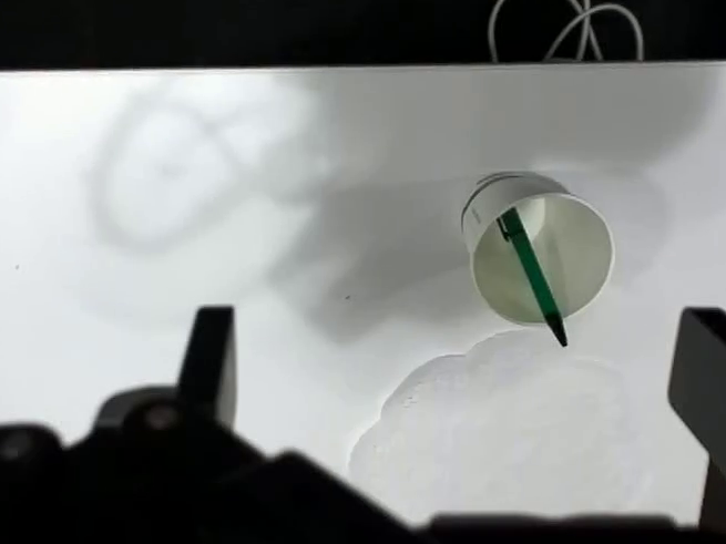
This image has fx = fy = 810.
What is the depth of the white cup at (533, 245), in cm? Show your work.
Actual size ≈ 8.8 cm
Edges: (472, 257), (610, 232)
Size in the image = √((610 - 472)² + (257 - 232)²) = 140 px
Depth = focal length · actual size / size in the image = 810 · 8.8 / 140 = 50.9 cm
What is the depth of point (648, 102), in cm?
57.8
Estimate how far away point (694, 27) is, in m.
1.333
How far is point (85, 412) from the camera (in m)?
0.645
